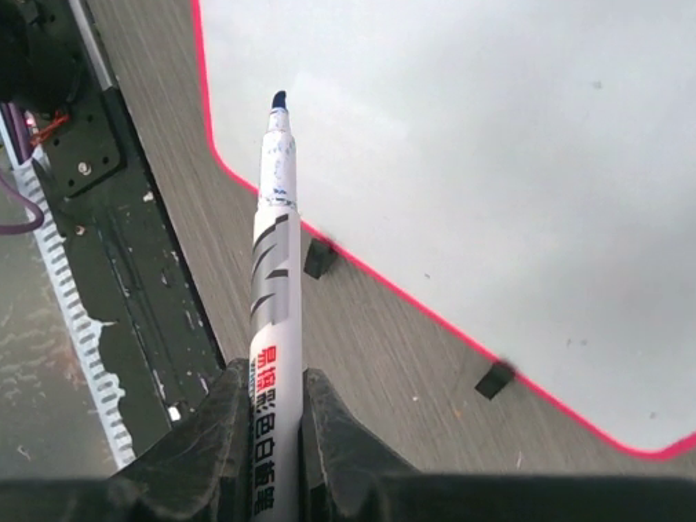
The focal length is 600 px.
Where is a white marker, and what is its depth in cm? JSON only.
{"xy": [276, 244], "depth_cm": 12.2}
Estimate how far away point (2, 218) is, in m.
0.55
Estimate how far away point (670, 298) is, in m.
0.24
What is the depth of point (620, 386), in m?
0.30
